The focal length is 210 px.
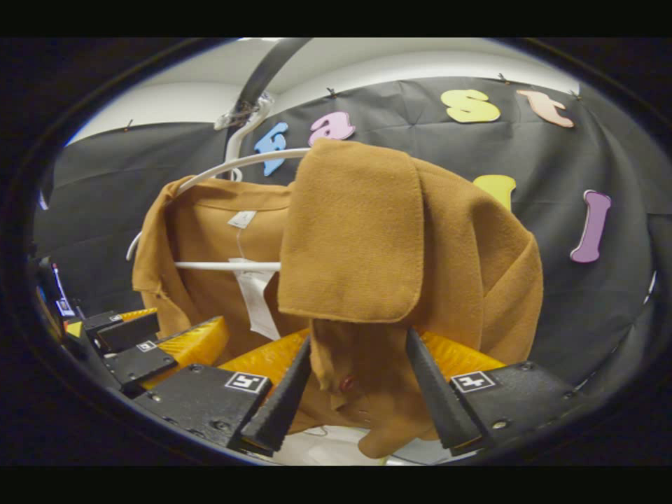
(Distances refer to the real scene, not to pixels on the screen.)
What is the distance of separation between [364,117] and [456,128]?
1.034ft

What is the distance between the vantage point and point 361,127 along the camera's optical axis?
595 mm

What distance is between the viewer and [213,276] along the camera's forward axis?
170 mm

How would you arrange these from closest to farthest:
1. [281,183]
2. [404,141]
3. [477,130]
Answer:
[477,130]
[404,141]
[281,183]

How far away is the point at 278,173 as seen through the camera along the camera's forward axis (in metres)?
0.75

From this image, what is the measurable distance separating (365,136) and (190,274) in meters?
0.67

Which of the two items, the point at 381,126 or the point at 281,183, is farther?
the point at 281,183

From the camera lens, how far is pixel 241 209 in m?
0.15

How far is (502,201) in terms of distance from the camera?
386mm

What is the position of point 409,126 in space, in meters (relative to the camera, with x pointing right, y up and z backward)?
(0.203, 0.444, -0.497)

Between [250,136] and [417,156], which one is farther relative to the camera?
[250,136]

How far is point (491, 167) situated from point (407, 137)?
26.2cm

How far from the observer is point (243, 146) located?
77.1cm

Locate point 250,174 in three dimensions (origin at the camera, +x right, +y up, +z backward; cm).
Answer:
(-36.9, 37.8, -78.5)

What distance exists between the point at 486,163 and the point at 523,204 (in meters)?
0.16

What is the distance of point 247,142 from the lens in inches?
30.07

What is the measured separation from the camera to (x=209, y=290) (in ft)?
0.57

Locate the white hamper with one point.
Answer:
(325, 444)
